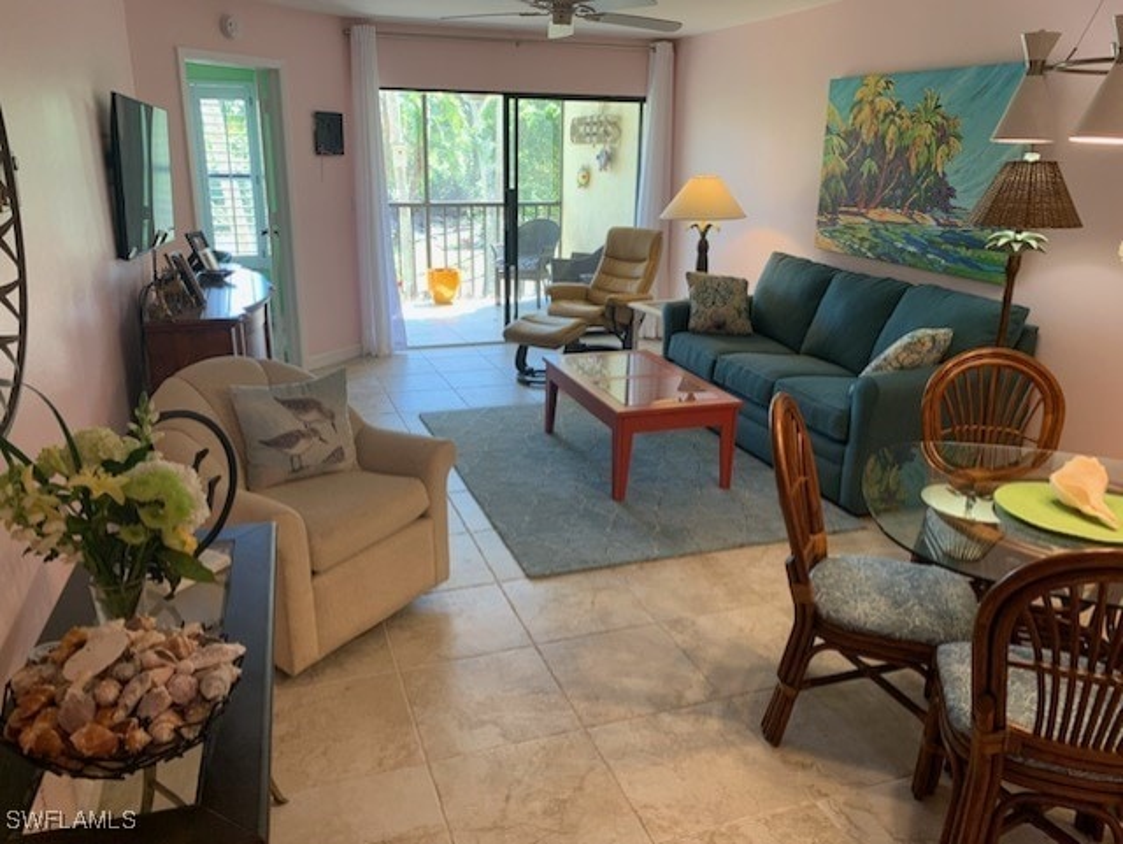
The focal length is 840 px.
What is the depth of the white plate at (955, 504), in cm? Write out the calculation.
Endpoints: (920, 492), (998, 519)
Actual size ≈ 21.9 cm
Size in pixels = √((998 − 920)² + (519 − 492)²) = 83 px
Distance from the camera = focal length × actual size / size in pixels = 840 × 21.9 / 83 = 221.6 cm
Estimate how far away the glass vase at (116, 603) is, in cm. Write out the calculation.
Endpoints: (89, 586), (144, 586)
Actual size ≈ 9.3 cm
Size in pixels = 144 − 89 = 55 px
Distance from the camera = focal length × actual size / size in pixels = 840 × 9.3 / 55 = 142.0 cm
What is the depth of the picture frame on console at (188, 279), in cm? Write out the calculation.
Endpoints: (170, 253), (203, 306)
Actual size ≈ 29.0 cm
Size in pixels = √((203 − 170)² + (306 − 253)²) = 62 px
Distance from the camera = focal length × actual size / size in pixels = 840 × 29.0 / 62 = 392.9 cm
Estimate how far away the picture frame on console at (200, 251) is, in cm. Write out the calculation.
Endpoints: (191, 231), (211, 271)
Actual size ≈ 25.5 cm
Size in pixels = √((211 − 191)² + (271 − 231)²) = 45 px
Distance from the camera = focal length × actual size / size in pixels = 840 × 25.5 / 45 = 476.0 cm
